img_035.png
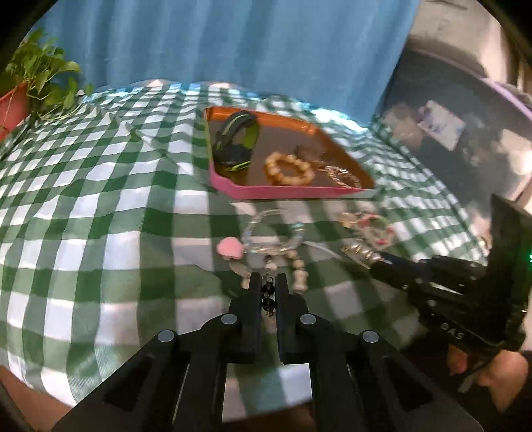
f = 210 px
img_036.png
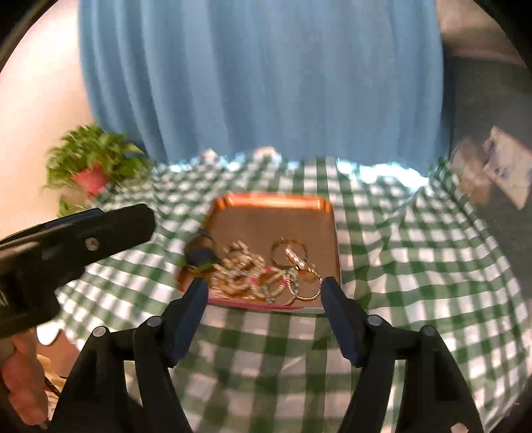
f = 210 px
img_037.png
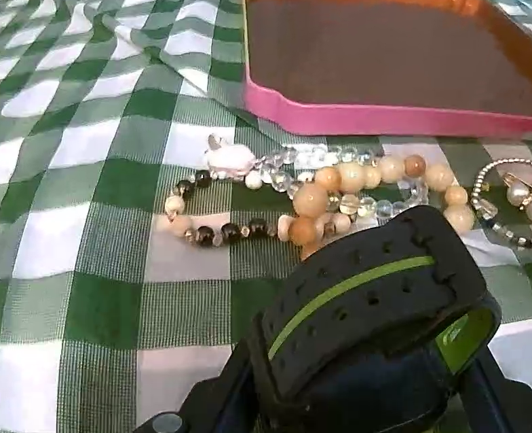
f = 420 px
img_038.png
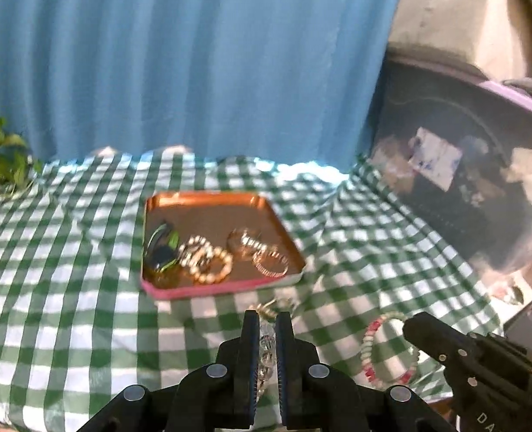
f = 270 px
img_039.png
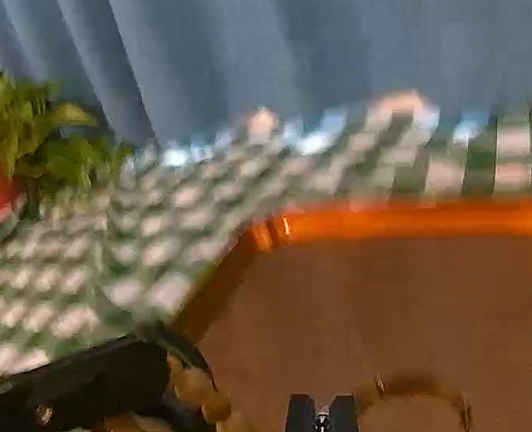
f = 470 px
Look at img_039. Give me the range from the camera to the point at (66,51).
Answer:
Looks like 70.1 centimeters.
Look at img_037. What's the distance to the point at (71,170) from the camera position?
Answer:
17.7 centimeters from the camera.
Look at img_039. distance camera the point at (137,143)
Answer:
Maybe 71.4 centimeters.
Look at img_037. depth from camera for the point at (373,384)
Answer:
Roughly 8.9 centimeters.
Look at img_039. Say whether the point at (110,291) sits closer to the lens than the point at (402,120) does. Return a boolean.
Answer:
True
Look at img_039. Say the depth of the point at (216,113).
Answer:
Around 67.1 centimeters.
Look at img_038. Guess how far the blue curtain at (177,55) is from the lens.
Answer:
Roughly 55.3 centimeters from the viewpoint.
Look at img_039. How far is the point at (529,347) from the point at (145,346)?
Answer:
approx 18.4 centimeters
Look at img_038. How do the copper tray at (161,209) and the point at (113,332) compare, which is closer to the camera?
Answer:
The point at (113,332) is nearer.
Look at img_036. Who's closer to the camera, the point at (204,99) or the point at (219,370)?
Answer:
Closer: the point at (219,370)
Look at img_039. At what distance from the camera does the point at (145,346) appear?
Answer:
The point at (145,346) sits about 13.8 centimeters away.
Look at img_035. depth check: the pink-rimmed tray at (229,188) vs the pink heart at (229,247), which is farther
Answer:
The pink-rimmed tray is further away.
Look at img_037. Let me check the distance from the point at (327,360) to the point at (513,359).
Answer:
Somewhere around 9.0 centimeters.
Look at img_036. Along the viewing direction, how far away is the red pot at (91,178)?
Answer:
Close to 50.1 centimeters.
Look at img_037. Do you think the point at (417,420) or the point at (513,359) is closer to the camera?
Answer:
Should be the point at (417,420).
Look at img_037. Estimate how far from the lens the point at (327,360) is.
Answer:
Around 7.9 centimeters.
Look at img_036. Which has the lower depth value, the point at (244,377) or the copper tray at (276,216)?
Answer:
The closer one is the point at (244,377).
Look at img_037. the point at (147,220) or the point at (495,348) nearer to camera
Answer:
Pretty sure it's the point at (495,348).
